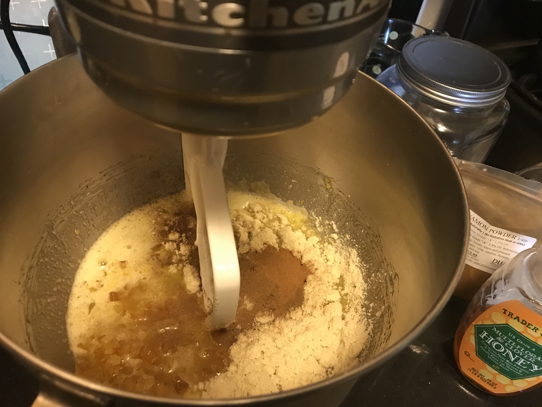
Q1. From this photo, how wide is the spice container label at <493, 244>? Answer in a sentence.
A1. It measures about 61 mm.

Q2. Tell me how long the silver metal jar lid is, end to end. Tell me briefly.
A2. around 113 mm

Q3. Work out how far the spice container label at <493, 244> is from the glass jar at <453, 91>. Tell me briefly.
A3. ~153 mm

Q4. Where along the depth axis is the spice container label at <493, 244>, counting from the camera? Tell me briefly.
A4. Depth: 560 mm.

